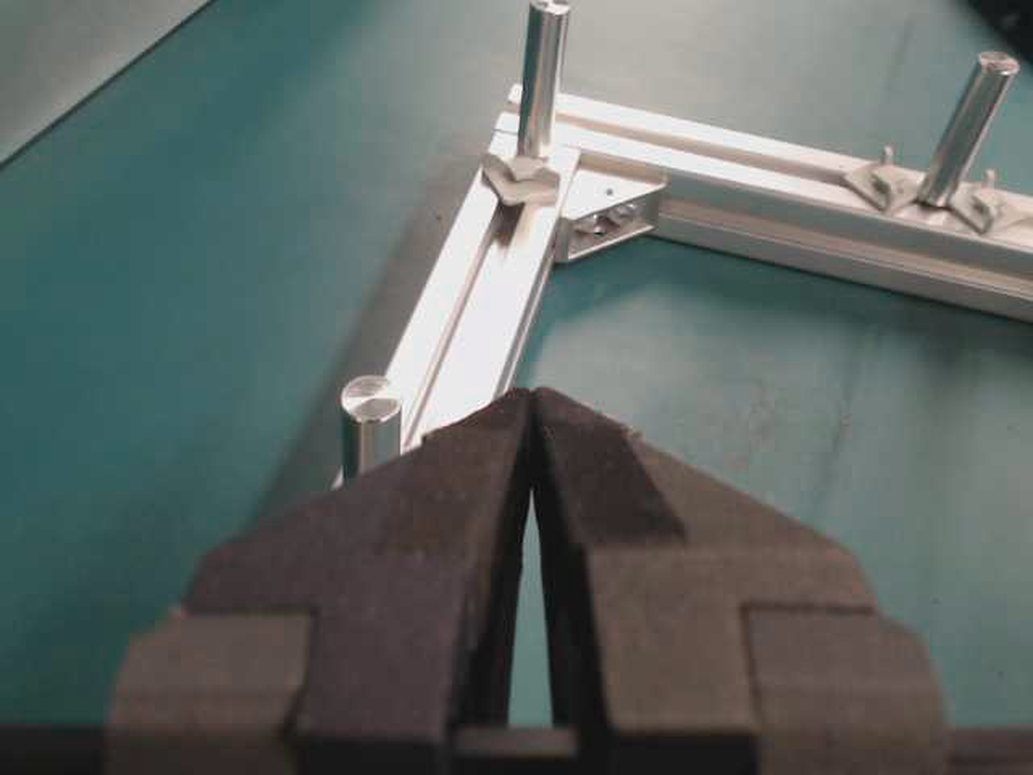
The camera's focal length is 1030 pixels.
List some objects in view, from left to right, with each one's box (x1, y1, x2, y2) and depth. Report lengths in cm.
metal corner bracket: [386, 0, 1033, 450]; 35.3 cm
silver metal clip: [483, 153, 560, 207]; 33.2 cm
silver metal rod: [518, 0, 570, 158]; 30.6 cm
silver metal clip: [844, 145, 918, 215]; 34.2 cm
silver metal rod: [918, 52, 1020, 207]; 30.2 cm
silver metal clip: [951, 170, 1033, 236]; 33.8 cm

